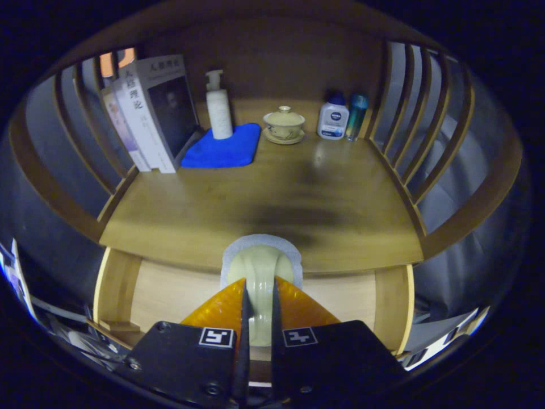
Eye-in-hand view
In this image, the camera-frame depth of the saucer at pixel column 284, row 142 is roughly 0.351m.
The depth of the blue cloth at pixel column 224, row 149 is 0.331m.
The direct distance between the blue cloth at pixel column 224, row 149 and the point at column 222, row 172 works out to 0.064m.
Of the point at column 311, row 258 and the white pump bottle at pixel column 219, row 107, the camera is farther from the white pump bottle at pixel column 219, row 107.
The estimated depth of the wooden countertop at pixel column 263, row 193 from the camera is 0.277m.
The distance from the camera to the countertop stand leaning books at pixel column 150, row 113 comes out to 0.197m.
